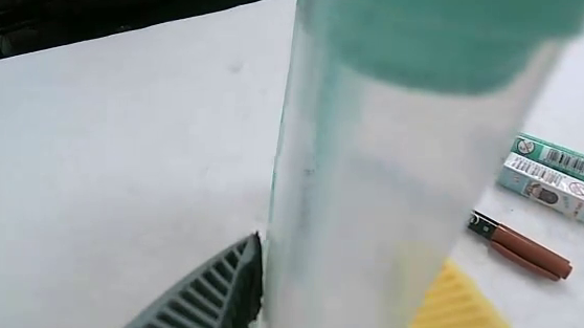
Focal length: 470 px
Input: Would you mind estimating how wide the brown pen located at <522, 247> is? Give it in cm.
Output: ~1.4 centimetres.
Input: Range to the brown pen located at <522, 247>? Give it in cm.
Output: ~25.1 centimetres.
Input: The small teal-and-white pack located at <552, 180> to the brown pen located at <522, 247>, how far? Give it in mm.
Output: ~53 millimetres.
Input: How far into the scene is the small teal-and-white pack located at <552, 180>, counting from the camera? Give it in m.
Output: ~0.278 metres.
